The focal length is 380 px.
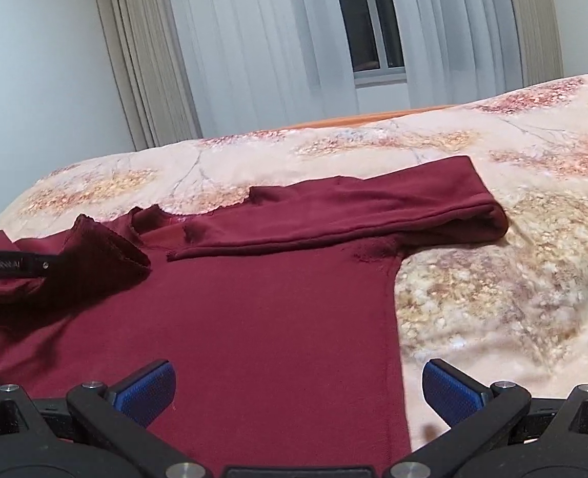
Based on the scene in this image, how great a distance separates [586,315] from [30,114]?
2.27 metres

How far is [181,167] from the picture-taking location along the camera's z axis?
627 mm

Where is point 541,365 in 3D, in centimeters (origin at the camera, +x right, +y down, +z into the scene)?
(13.3, 6.5, 16.6)

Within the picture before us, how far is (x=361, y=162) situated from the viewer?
46.3 centimetres

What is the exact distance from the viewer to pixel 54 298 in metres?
0.29

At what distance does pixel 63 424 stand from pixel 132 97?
291.6 centimetres

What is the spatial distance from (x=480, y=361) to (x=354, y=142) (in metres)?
0.45

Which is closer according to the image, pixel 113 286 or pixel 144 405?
pixel 144 405

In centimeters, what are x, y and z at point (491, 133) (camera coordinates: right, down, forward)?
(30.8, -17.1, 52.9)

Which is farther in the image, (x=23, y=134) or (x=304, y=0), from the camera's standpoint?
(x=304, y=0)

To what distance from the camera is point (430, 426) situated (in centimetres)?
14.8

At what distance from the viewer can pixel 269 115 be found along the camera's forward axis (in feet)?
8.48

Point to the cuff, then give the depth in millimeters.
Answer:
(110,251), 308 millimeters

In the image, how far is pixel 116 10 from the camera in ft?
7.30

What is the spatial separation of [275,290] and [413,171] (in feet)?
0.67

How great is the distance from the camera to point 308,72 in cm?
243.4

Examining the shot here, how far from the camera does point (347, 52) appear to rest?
2.35 meters

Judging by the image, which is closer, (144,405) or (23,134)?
(144,405)
